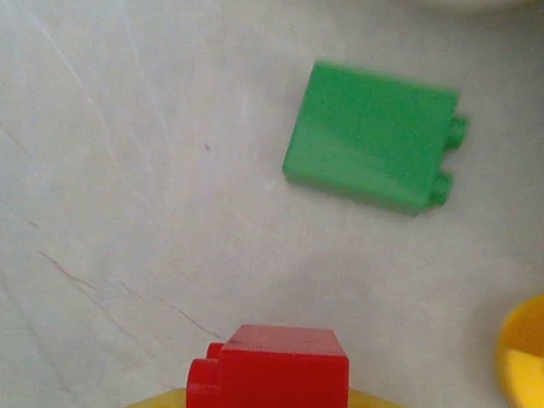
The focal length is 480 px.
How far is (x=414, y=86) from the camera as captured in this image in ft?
0.417

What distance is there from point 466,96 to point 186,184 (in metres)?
0.085

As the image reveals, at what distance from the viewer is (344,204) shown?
5.45 inches

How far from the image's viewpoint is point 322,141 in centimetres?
12.7

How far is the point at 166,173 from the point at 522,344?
10.7 centimetres

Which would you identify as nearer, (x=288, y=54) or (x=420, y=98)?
(x=420, y=98)

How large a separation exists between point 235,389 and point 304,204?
80 mm

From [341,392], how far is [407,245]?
0.250 ft

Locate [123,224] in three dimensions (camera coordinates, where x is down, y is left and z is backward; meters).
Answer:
(0.006, 0.045, -0.144)

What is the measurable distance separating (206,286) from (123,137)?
53mm

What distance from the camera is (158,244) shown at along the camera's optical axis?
142 mm

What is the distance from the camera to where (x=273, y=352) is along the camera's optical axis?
0.066 meters

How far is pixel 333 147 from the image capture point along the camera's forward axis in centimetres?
12.7

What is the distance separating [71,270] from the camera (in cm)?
14.3

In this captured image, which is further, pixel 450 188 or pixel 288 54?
pixel 288 54

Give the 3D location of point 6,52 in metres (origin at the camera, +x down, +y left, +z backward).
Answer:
(-0.050, 0.088, -0.159)

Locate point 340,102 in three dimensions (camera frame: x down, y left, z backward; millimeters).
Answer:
(-26, -18, -129)

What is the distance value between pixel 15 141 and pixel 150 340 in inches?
3.06

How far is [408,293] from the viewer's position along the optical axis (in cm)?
13.2

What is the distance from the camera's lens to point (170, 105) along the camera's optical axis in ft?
0.490

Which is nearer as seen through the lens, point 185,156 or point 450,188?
point 450,188
